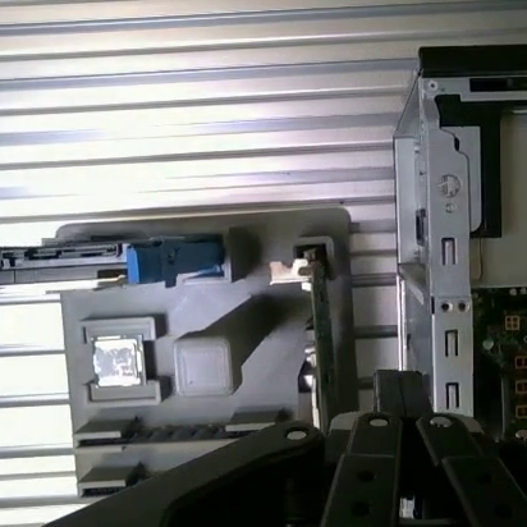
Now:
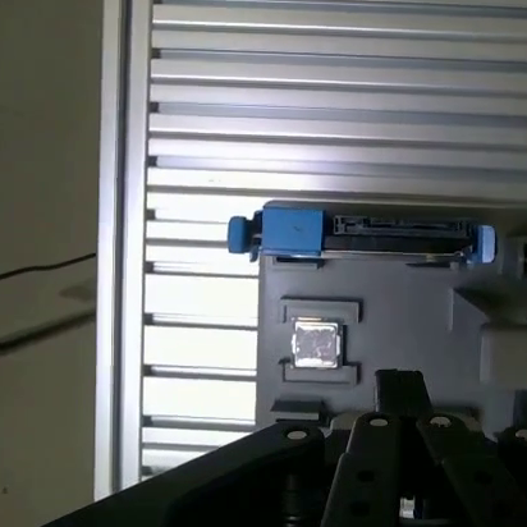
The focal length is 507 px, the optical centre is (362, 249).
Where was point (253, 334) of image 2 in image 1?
[62, 357]
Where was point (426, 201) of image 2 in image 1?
[217, 210]
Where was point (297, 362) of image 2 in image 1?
[101, 382]
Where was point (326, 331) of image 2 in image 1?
[125, 349]
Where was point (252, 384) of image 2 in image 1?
[66, 407]
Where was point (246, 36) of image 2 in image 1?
[24, 64]
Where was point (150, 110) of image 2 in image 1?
out of view
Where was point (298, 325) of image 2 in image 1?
[97, 345]
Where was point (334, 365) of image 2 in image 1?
[137, 381]
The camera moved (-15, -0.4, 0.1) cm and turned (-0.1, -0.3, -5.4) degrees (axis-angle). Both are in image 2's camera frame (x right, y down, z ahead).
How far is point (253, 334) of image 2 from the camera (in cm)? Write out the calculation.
Same point in image 1: (62, 357)
Lens distortion: small
With the camera's turn undone = (62, 357) rotated by (0.1, 0.3, 5.4) degrees = (57, 327)
Disparity in x = 57 - 253 = -196 px
Pixels from centre = 57 - 362 = -305 px
Depth = (focal length * move right - pixels from centre * move ahead) / disparity = (507 * (-15) - (-305) * 0.1) / (-196) = (-7605 - (-30.5)) / (-196) = -7574.5 / (-196) = 38.6 cm
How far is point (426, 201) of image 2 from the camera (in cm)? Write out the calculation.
Same point in image 1: (217, 210)
Lens distortion: small
With the camera's turn undone = (217, 210) rotated by (0.1, 0.3, 5.4) degrees = (224, 196)
Disparity in x = 224 - 426 = -202 px
Pixels from centre = 224 - 362 = -138 px
Depth = (focal length * move right - pixels from centre * move ahead) / disparity = (507 * (-15) - (-138) * 0.1) / (-202) = (-7605 - (-13.8)) / (-202) = -7591.2 / (-202) = 37.6 cm
